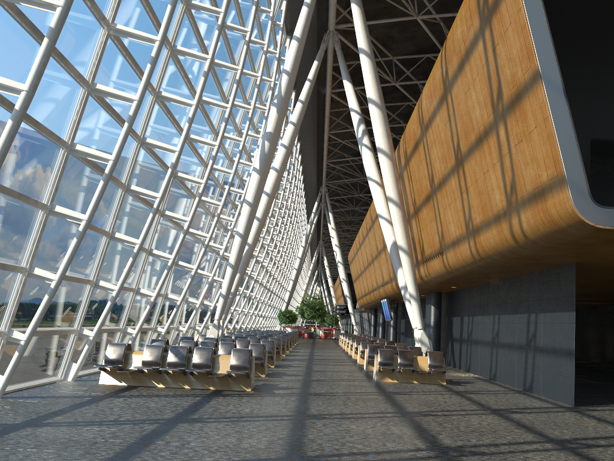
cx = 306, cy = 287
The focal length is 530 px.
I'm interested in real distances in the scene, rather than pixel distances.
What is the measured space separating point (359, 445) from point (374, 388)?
6.24 meters

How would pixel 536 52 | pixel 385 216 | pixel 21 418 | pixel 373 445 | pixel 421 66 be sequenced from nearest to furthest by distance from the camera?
pixel 373 445 → pixel 21 418 → pixel 536 52 → pixel 385 216 → pixel 421 66

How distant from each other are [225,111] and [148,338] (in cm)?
800

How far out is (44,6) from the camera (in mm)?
6462

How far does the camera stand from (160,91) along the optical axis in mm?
11947

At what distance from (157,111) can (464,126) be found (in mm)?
7012

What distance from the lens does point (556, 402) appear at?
11.6m

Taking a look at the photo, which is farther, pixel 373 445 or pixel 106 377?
pixel 106 377

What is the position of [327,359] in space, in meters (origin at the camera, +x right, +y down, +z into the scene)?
(0.86, 2.99, 22.03)

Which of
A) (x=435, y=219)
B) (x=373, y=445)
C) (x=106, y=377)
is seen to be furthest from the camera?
(x=435, y=219)

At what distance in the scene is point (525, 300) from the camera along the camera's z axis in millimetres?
13851

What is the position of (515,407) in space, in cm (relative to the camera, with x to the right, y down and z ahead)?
(418, 238, 1057)

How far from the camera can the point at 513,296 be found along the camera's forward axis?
14.7 metres

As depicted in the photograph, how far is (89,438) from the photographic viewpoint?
6317 mm

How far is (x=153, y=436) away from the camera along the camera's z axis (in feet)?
21.5

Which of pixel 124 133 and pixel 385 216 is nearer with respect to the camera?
pixel 124 133

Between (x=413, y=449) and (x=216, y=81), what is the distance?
43.1ft

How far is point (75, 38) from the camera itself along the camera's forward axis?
848 cm

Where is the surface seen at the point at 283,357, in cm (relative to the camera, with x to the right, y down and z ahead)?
(-100, 292, 2227)

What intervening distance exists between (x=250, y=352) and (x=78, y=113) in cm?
566

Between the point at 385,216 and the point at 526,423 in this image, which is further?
the point at 385,216

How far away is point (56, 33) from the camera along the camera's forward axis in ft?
21.0

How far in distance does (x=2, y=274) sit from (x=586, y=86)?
1416 cm
